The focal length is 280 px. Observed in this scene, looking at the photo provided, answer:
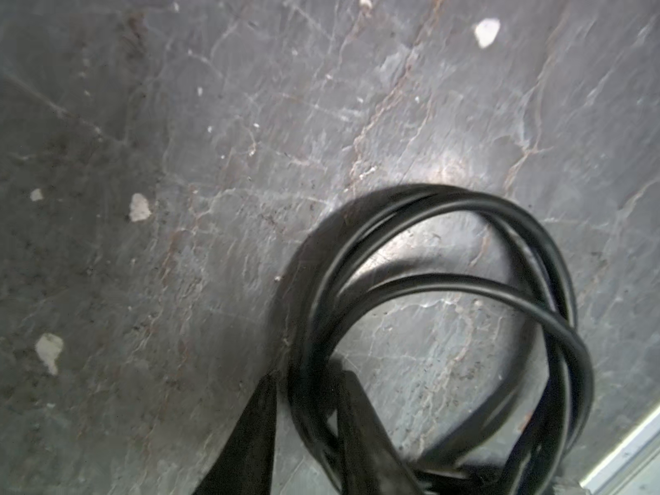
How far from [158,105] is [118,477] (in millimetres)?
117

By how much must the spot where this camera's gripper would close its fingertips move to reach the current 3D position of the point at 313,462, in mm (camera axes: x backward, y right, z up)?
(-11, 3, -28)

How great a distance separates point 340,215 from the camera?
8.8cm

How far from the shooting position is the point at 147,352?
0.282ft

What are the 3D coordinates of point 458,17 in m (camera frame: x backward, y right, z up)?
(-0.081, 0.037, 0.063)

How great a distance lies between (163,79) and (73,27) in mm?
24

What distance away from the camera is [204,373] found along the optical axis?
0.091 meters

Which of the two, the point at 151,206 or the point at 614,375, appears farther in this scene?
the point at 614,375

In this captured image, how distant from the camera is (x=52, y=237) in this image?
0.241 ft

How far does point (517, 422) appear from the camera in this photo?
119mm

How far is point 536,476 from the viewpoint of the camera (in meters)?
0.109

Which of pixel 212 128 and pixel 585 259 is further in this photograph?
pixel 585 259

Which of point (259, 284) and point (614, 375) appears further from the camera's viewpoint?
point (614, 375)

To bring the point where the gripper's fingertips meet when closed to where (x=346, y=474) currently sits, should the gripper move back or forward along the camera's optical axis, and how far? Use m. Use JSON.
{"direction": "back", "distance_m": 0.034}

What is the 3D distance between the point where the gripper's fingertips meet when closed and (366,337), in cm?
2.8

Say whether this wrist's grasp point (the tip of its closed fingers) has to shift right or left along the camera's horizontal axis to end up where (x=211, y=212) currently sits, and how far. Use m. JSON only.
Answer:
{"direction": "left", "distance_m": 0.026}

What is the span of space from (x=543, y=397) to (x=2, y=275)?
181 millimetres

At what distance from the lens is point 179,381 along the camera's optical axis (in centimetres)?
9.0

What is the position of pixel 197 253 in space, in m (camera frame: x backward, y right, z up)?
(-0.082, -0.041, -0.002)

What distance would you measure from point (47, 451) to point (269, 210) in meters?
0.106

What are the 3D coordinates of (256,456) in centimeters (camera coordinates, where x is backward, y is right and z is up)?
(-7.0, -1.9, -4.9)

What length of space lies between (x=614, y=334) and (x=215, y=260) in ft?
0.491

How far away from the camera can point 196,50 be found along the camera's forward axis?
70mm

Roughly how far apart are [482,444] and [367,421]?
0.249 ft

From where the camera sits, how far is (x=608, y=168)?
101 mm
